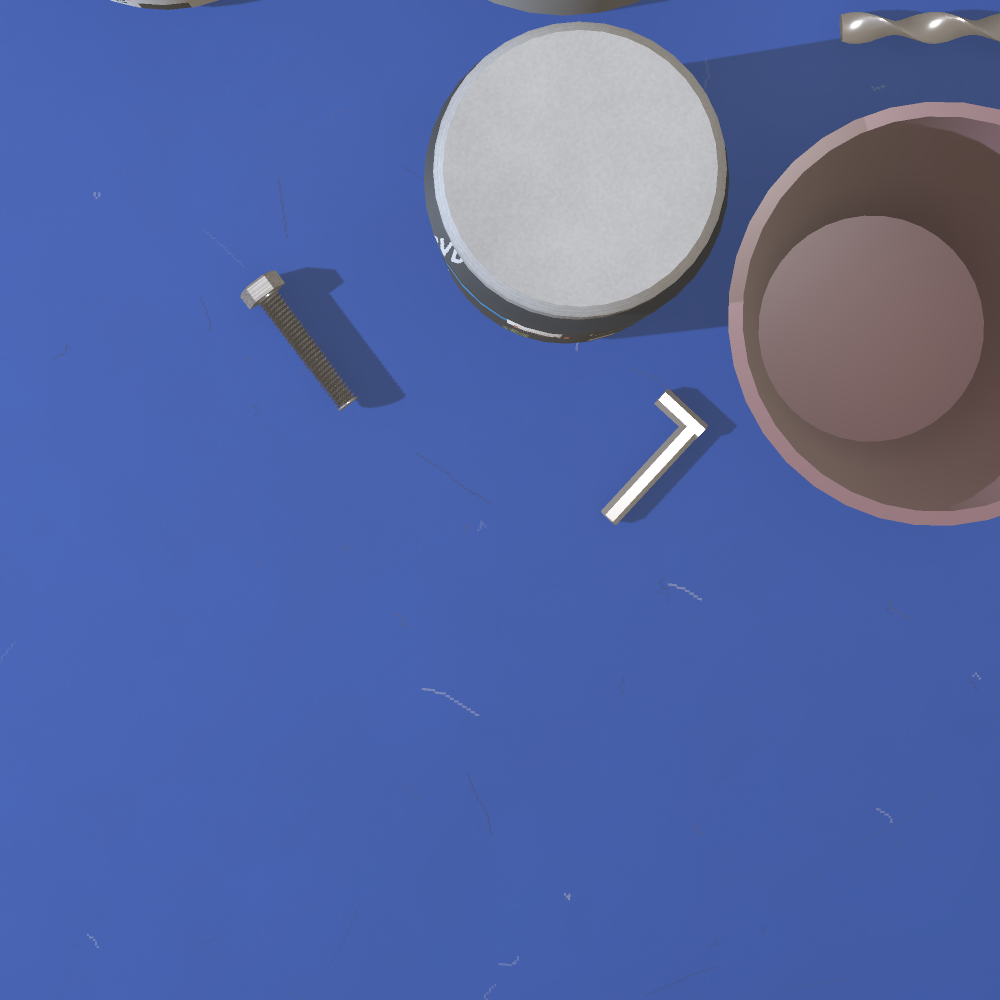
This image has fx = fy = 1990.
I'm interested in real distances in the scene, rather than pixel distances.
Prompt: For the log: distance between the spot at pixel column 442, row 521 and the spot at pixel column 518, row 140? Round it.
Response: ~13 centimeters

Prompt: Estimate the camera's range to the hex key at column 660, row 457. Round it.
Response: ~49 centimeters

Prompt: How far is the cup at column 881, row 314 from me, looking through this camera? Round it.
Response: ~49 centimeters

